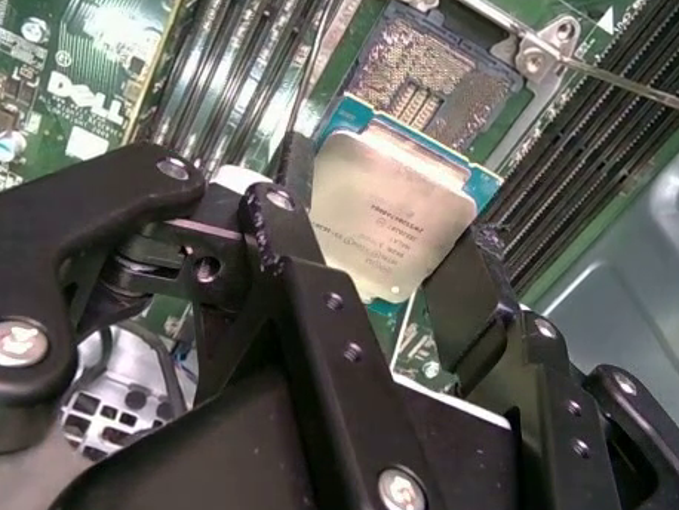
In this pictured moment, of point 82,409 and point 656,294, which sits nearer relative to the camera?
point 656,294

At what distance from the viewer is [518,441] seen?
0.091m

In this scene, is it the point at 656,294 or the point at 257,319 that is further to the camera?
the point at 656,294

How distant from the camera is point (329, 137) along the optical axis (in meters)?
0.135

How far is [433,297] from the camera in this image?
15.3 cm

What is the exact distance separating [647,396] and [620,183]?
0.388 ft

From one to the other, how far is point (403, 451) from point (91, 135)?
183 millimetres

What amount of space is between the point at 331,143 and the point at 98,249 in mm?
66

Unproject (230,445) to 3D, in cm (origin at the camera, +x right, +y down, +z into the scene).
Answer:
(-1.2, 2.1, 6.5)

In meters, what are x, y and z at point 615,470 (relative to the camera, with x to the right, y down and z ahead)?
(0.049, 0.038, 0.105)

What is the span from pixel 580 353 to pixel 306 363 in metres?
0.169

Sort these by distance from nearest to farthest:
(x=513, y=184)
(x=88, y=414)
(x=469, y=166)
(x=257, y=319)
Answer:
(x=257, y=319) → (x=469, y=166) → (x=513, y=184) → (x=88, y=414)

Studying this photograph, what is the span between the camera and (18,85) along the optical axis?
0.198 metres

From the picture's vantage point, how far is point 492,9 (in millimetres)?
176

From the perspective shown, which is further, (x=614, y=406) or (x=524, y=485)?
(x=614, y=406)

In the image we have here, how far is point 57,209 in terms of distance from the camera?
8.0cm

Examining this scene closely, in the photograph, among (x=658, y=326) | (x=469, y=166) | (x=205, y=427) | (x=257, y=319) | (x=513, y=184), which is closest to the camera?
(x=205, y=427)

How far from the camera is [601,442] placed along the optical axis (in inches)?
3.55

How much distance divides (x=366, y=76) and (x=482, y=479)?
143 millimetres

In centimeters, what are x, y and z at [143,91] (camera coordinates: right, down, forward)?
(-5.6, -4.7, 16.7)

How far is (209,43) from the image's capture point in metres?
0.185

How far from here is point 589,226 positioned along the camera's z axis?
0.223m

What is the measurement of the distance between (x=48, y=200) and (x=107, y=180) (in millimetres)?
12
